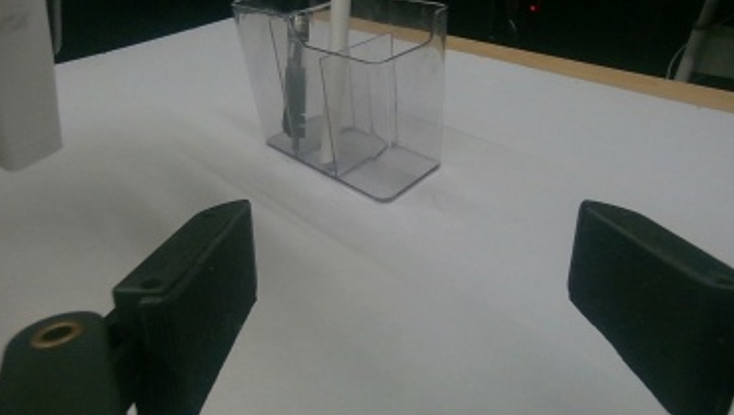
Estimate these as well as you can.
1. Q: distance between point column 709, row 248 and the black pen located at column 296, row 68? [mm]
240 mm
2. Between point column 633, row 300 and point column 525, row 170, which is at greater depth?
point column 525, row 170
3. What depth would a depth sensor at the camera report for the black pen located at column 296, row 68? [mm]
253 mm
4. How much distance lies between point column 633, row 300 and the white stick located at column 342, row 18, point to point? [mm]
247 mm
5. Which lies at the greater depth: point column 709, row 248 or point column 439, row 408?
point column 709, row 248
6. What distance is there between point column 525, row 170 and point column 553, row 222? [mm]
54 mm
